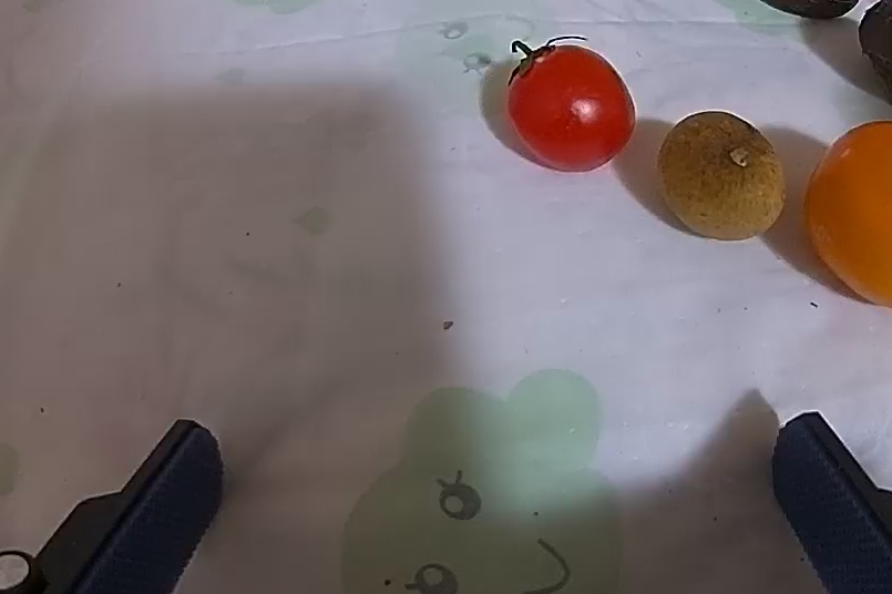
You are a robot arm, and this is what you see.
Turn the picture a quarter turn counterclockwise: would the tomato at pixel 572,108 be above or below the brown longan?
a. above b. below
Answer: b
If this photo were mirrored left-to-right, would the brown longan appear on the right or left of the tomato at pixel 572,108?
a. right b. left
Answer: b
